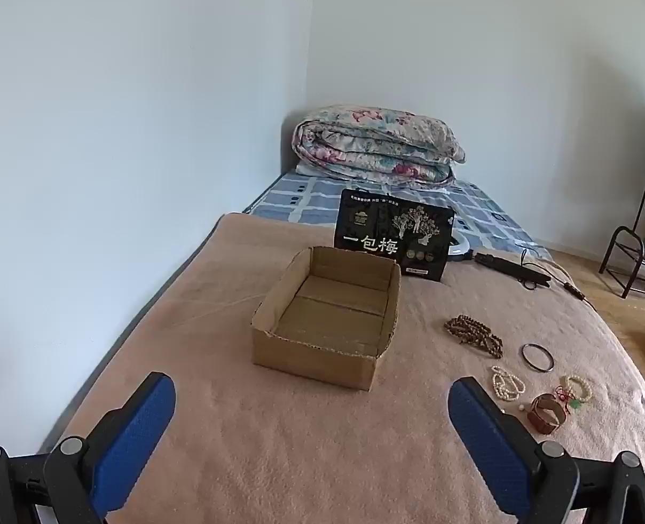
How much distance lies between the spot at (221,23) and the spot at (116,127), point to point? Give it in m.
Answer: Roughly 0.406 m.
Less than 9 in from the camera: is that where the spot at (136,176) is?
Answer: no
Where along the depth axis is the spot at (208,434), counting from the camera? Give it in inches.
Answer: 12.3 in or so.
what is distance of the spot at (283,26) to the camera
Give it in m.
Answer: It's roughly 1.013 m from the lens.
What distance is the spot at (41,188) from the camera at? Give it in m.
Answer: The spot at (41,188) sits about 0.250 m away.
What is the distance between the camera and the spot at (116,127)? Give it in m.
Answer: The depth is 0.356 m.
